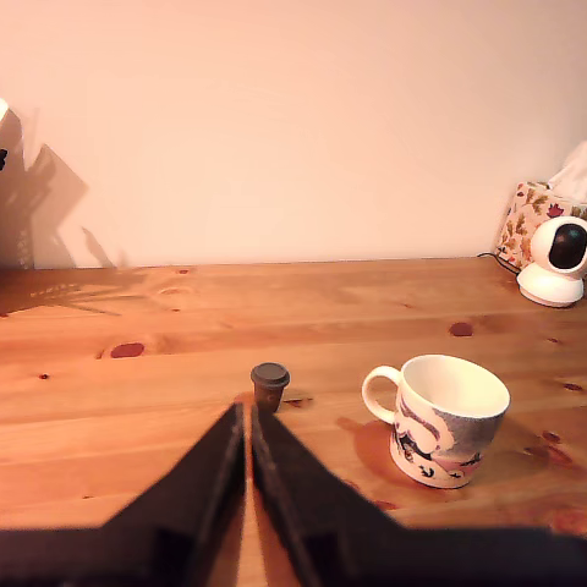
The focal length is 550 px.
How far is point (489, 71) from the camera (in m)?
0.749
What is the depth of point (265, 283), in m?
0.767
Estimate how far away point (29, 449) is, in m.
0.463
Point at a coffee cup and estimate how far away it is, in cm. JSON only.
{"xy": [437, 420], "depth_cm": 42.3}
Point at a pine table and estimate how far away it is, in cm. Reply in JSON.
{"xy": [99, 405], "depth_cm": 51.8}
